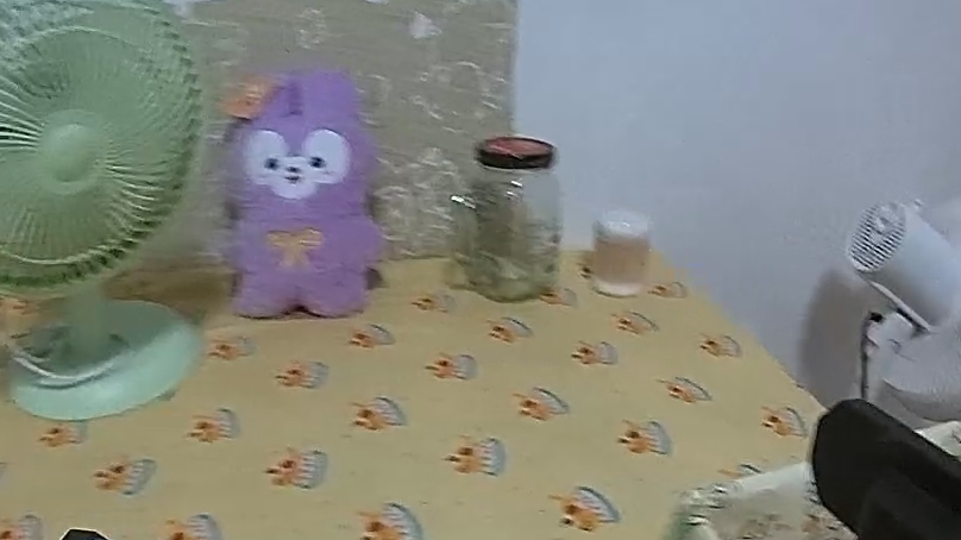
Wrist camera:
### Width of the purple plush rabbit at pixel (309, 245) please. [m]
~0.123 metres.

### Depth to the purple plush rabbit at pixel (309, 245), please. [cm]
~62.5 centimetres.

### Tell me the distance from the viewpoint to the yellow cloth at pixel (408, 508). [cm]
~43.1 centimetres.

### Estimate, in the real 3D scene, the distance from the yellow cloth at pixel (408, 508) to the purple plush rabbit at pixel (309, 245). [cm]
~27.8 centimetres.

